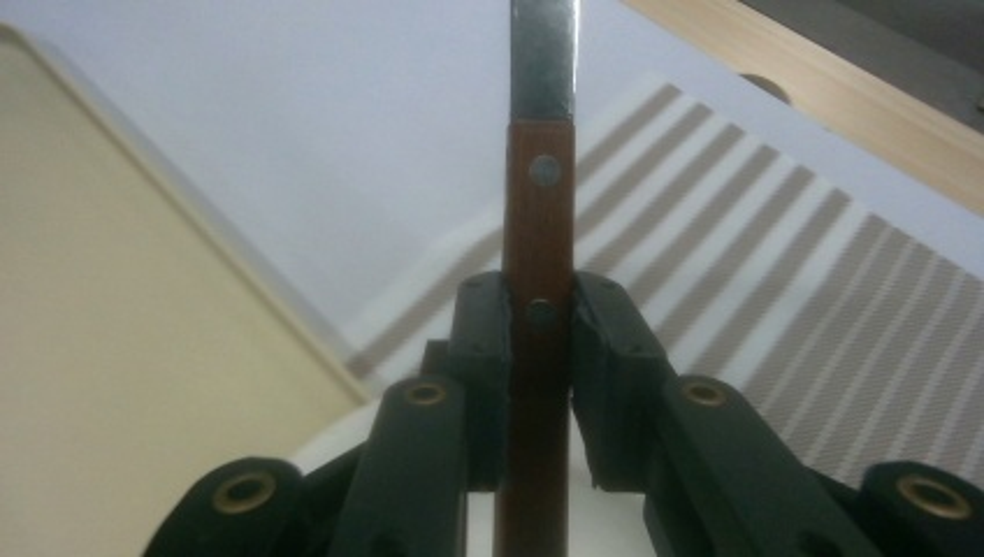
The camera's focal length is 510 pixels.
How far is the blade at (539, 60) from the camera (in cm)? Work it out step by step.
Real span ≈ 1.1 cm
Endpoints: (511, 60), (574, 60)
Span in pixels = 574 − 511 = 63 px
Distance from the camera = focal length × real span / span in pixels = 510 × 1.1 / 63 = 8.9 cm
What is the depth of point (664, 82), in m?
0.318
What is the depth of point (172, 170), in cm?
27.4
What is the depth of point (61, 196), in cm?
26.0
